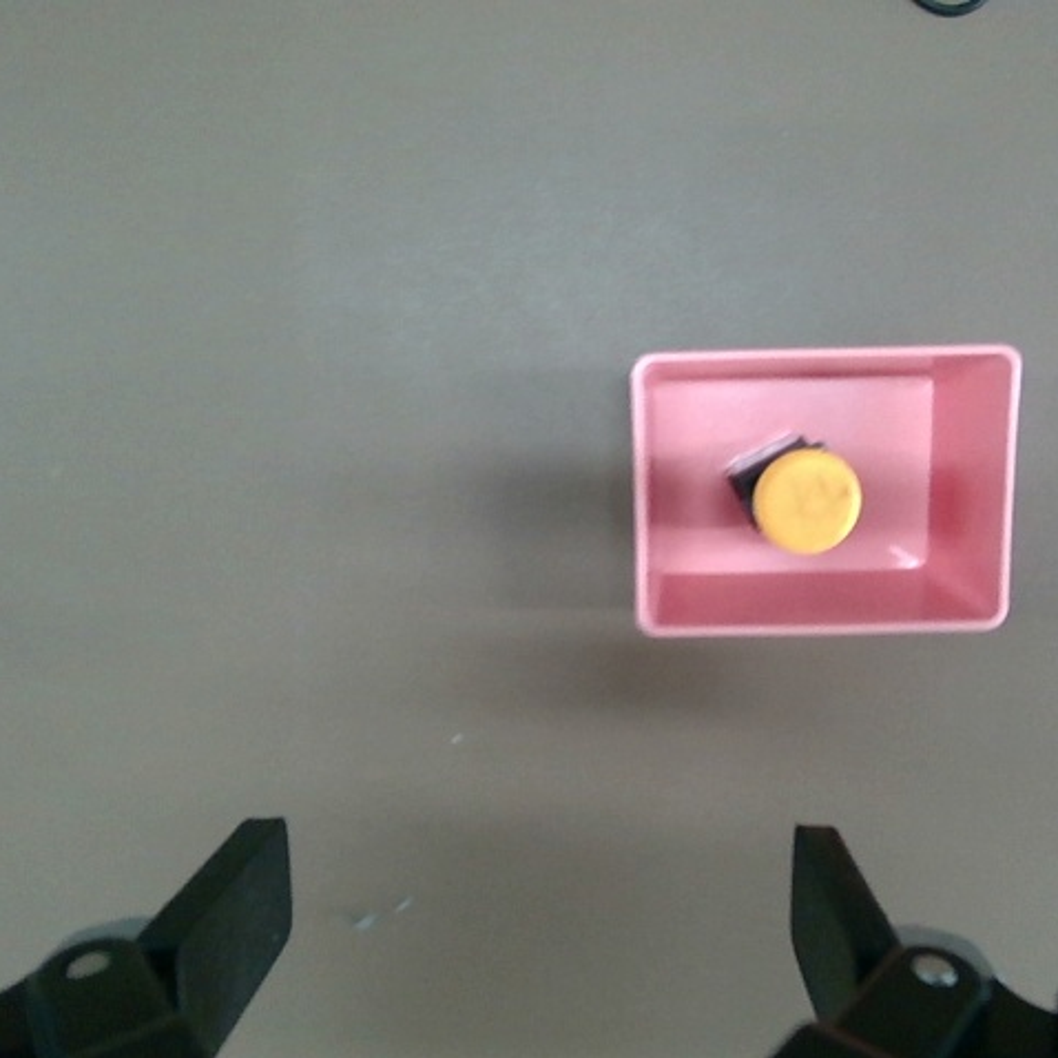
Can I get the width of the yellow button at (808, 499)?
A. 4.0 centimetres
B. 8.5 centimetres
A
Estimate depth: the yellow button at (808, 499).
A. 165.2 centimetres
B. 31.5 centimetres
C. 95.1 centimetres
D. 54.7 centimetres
B
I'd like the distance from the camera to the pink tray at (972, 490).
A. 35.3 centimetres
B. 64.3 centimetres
A
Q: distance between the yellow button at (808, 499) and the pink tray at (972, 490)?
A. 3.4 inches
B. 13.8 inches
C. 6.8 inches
A
